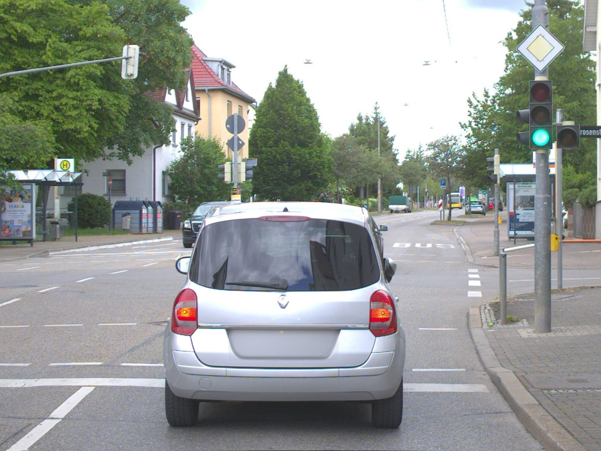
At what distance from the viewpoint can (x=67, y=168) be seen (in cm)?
5265

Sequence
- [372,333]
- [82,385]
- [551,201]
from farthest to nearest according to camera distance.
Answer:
1. [551,201]
2. [82,385]
3. [372,333]

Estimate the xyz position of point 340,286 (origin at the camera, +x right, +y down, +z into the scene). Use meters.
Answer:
(0.26, 0.39, 8.31)

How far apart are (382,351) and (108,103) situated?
49.0 meters

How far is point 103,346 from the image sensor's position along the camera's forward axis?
46.3ft

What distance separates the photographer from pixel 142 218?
63.2 meters

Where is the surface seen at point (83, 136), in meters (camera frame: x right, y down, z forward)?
(-9.69, -3.96, 57.63)

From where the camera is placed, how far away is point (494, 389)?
437 inches

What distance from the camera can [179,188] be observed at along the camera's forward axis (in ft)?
248

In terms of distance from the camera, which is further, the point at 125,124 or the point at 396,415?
the point at 125,124

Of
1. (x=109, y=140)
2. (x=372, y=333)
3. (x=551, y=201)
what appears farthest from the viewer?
(x=109, y=140)

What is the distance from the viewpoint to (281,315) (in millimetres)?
8208

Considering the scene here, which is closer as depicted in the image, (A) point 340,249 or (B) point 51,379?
(A) point 340,249

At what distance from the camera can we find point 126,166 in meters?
72.9

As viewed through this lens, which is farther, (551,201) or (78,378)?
(551,201)

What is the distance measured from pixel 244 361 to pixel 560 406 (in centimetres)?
286

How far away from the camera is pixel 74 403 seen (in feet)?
33.0

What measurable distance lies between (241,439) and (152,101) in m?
55.7

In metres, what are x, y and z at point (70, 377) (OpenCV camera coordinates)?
(-2.09, 1.37, 11.73)

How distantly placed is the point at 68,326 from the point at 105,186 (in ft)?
188

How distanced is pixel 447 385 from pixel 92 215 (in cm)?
5600

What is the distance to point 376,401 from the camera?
8.18 m

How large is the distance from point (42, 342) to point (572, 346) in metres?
5.96
